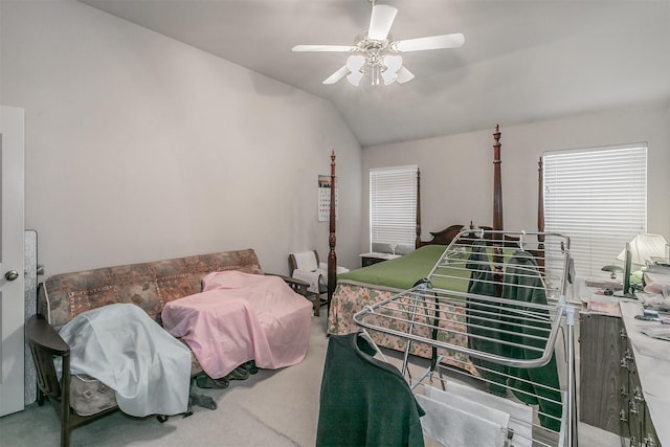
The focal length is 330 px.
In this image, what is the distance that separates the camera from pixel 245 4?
2.59 meters

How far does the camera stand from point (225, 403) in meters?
2.30

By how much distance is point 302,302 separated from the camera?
307 cm

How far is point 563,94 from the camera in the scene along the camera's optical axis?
3.67 metres

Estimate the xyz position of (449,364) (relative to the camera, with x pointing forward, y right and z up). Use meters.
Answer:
(2.51, 0.86, -1.06)

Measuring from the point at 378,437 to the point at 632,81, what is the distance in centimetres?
420

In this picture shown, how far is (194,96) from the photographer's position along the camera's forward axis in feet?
10.8

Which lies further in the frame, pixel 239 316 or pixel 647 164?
pixel 647 164

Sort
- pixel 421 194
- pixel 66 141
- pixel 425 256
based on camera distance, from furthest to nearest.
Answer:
pixel 421 194 > pixel 425 256 > pixel 66 141

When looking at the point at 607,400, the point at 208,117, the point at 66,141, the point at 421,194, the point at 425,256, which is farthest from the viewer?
the point at 421,194

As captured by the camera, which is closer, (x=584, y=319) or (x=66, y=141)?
(x=584, y=319)

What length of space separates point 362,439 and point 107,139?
2.93 metres

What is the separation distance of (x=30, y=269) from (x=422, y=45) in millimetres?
3146

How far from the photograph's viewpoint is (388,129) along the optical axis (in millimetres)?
5133

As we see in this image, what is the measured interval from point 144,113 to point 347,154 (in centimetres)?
306

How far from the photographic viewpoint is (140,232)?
295 centimetres

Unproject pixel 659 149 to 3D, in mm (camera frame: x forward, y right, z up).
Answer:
(3404, 3313, 760)

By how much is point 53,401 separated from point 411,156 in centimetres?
479

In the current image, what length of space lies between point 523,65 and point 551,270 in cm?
219

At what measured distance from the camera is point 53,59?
246cm

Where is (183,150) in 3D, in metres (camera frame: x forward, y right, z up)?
(3.24, -1.47, 0.71)

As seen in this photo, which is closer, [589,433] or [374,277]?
[589,433]

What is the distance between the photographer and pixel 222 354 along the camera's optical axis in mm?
2357
